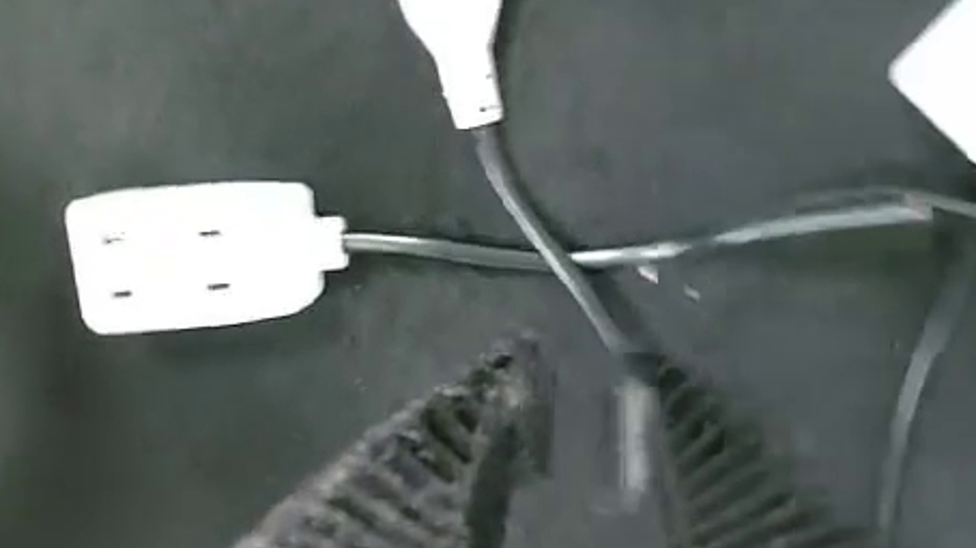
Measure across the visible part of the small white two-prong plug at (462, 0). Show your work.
Actual size ≈ 2.3 cm
Endpoints: (398, 0), (501, 1)
Size in the image = √((501 - 398)² + (1 - 0)²) = 103 px
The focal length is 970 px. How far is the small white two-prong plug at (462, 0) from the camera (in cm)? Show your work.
Depth = focal length · actual size / size in the image = 970 · 2.3 / 103 = 21.7 cm
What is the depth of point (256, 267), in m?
0.221
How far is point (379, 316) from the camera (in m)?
0.232
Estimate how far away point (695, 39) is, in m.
0.219
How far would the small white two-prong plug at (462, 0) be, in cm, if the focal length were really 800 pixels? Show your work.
Depth = focal length · actual size / size in the image = 800 · 2.3 / 103 = 17.9 cm
